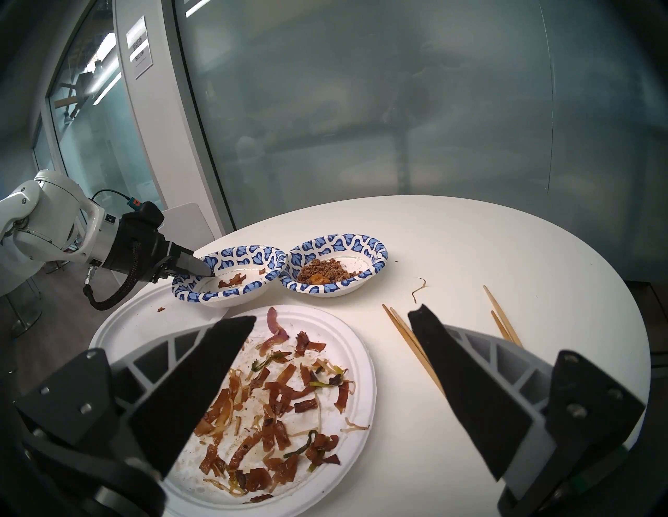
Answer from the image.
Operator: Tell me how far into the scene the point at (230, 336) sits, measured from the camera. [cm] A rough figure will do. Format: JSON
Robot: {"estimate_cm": 9}
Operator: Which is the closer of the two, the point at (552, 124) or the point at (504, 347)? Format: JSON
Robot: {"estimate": "point at (504, 347)"}
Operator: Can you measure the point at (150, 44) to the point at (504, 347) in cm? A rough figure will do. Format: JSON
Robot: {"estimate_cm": 164}
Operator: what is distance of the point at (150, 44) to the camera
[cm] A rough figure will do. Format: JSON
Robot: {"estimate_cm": 95}
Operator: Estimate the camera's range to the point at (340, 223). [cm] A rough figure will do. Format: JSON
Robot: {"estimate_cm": 66}
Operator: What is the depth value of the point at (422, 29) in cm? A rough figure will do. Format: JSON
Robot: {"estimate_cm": 60}
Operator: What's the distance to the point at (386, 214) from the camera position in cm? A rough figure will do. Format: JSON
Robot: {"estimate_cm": 66}
